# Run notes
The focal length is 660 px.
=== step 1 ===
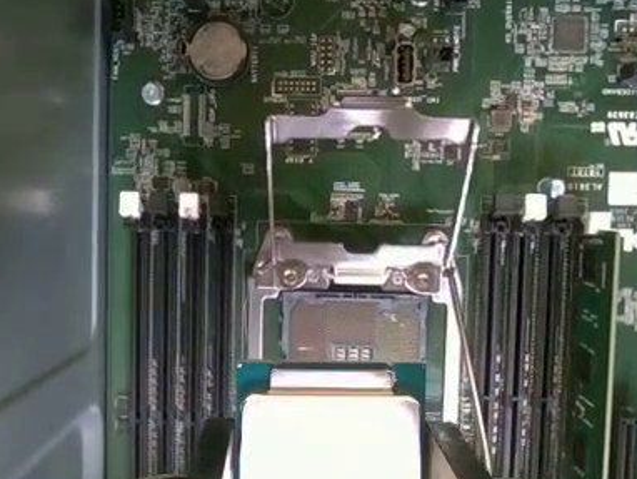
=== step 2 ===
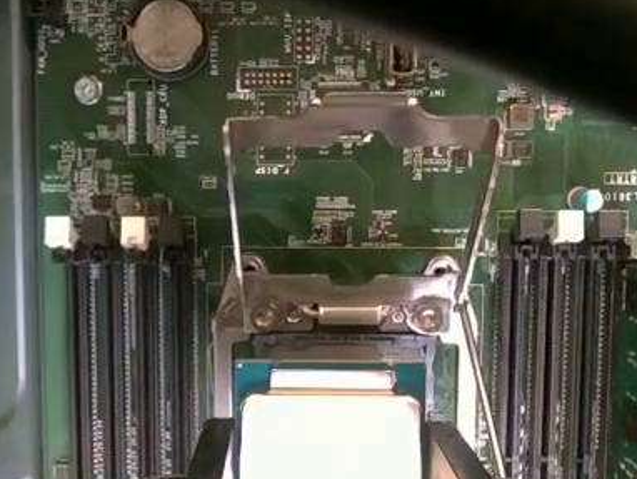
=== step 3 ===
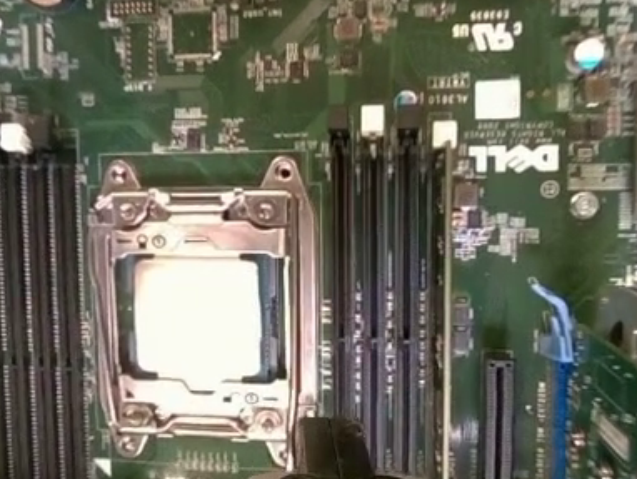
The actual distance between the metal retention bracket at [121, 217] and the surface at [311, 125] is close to 3 inches.
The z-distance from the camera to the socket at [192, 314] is 9 inches.
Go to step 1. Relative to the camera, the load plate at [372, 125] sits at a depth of 9 inches.
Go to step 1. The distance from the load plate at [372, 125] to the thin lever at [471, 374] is 4 inches.
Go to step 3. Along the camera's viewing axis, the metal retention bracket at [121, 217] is 8 inches out.
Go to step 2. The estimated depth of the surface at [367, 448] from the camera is 6 inches.
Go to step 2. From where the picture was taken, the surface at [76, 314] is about 7 inches away.
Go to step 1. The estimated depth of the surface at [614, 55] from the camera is 9 inches.
